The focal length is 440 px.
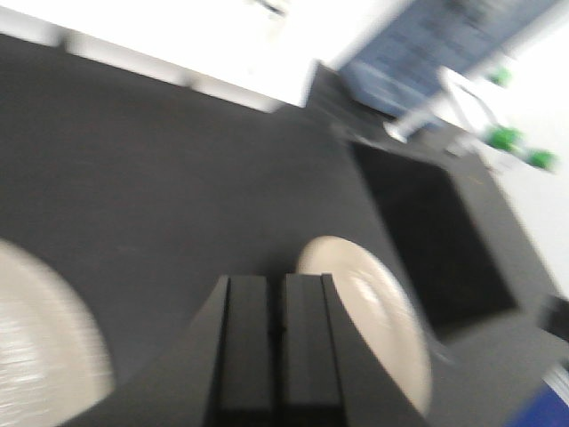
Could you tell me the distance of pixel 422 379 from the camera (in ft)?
1.760

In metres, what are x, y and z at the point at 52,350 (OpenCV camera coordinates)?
(-0.141, 0.099, 0.283)

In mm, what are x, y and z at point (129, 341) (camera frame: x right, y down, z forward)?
(-119, 121, 365)

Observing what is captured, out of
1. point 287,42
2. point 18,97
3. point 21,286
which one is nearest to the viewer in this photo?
point 21,286

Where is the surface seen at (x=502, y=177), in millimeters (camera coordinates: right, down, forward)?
(743, -55, 1440)

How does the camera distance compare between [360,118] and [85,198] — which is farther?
[360,118]

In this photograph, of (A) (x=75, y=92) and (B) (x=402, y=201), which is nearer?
(A) (x=75, y=92)

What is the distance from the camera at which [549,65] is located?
52.46 inches

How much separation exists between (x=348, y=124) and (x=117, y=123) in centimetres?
52.1

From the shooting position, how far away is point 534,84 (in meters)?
1.358

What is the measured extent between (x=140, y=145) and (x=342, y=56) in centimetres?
60.3

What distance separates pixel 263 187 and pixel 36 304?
0.345m

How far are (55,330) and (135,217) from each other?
0.515ft

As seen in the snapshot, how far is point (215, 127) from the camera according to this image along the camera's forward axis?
0.588m

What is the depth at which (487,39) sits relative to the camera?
3.039ft

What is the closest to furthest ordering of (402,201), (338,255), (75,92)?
1. (75,92)
2. (338,255)
3. (402,201)

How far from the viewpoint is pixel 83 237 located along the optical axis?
15.11 inches

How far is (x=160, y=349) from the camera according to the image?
0.379 metres

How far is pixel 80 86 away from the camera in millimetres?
467

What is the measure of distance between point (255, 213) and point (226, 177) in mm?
59

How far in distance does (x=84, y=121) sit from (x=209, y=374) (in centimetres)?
42.5

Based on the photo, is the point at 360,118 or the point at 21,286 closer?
the point at 21,286

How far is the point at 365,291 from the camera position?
0.566m
